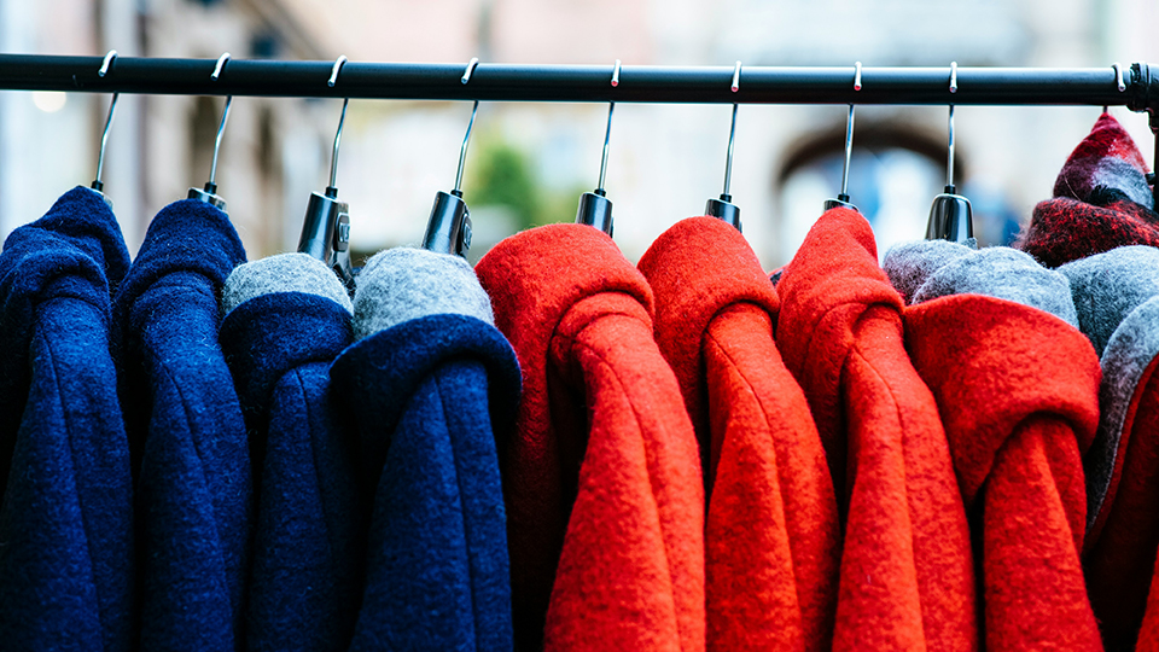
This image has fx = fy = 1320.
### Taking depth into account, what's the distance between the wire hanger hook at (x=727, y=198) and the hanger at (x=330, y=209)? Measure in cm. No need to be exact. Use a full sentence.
The direct distance between the wire hanger hook at (x=727, y=198) and the hanger at (x=330, y=209) works out to 25cm.

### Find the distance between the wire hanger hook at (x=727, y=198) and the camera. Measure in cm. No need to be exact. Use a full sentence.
Relative to the camera, the wire hanger hook at (x=727, y=198) sits at a depth of 84cm.

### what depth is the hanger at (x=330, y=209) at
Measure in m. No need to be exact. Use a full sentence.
From the lens, the hanger at (x=330, y=209) is about 0.82m away.

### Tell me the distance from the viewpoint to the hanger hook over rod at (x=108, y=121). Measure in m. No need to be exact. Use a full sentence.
The depth of the hanger hook over rod at (x=108, y=121) is 0.84m.

